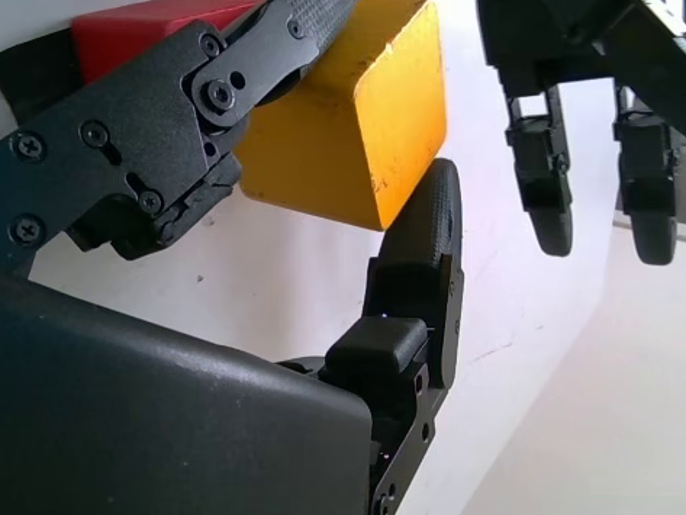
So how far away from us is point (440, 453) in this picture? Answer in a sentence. Relative to the camera, point (440, 453) sits at a depth of 20.5 in.
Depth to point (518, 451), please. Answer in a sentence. Point (518, 451) is at a depth of 26.2 in.
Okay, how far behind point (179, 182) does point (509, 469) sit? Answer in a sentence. Taking point (179, 182) as the reference, point (509, 469) is farther away by 22.3 in.
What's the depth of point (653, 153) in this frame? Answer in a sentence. The camera sees point (653, 153) at a depth of 9.2 in.
